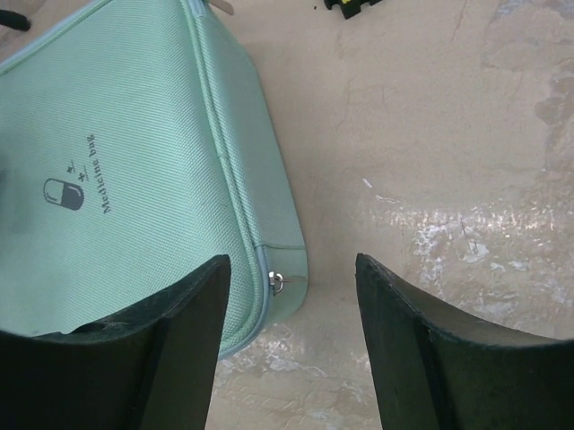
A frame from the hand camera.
For alignment with the mint-green woven-fabric zip case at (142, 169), would you move the gripper left or right?
left
How far must you still advance to be level with the mint-green woven-fabric zip case?
8 cm
